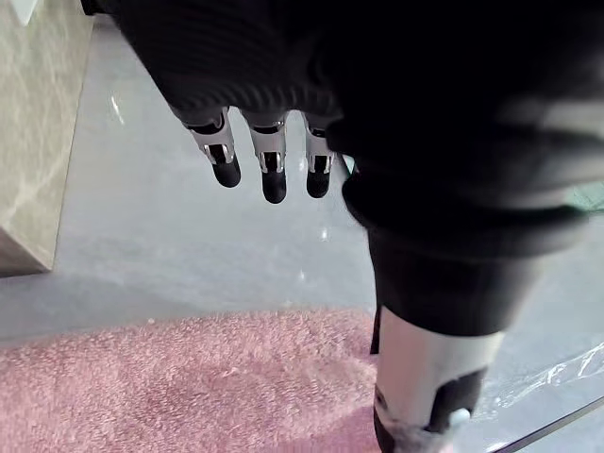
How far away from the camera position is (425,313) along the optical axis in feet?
0.204

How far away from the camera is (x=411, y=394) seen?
0.085 m

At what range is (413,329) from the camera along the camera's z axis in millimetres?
66

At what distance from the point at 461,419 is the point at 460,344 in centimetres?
4.6

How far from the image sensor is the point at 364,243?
0.889 feet

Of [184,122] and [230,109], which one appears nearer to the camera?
[184,122]

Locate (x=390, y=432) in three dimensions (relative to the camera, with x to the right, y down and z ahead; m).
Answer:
(0.029, 0.071, 0.103)

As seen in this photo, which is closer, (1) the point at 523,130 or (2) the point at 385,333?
(1) the point at 523,130

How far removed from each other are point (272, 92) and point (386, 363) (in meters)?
0.080

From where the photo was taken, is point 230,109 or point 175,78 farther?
point 230,109

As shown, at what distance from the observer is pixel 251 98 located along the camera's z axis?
70mm

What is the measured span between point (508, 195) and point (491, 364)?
245 millimetres

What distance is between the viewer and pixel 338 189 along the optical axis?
0.984 feet

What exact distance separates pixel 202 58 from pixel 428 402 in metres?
0.108

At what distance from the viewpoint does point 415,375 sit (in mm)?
76

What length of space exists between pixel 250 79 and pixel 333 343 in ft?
0.603

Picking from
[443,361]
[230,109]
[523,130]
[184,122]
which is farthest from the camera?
[230,109]

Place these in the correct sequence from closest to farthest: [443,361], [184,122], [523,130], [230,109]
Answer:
[523,130]
[443,361]
[184,122]
[230,109]

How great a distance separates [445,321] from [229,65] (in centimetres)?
7.1

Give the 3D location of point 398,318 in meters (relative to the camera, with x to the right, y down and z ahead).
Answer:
(0.021, 0.020, 0.068)

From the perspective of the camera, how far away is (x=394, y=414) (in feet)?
0.314

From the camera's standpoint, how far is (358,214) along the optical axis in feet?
0.206

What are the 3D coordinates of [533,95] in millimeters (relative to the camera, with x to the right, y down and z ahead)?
(33, -21, 42)
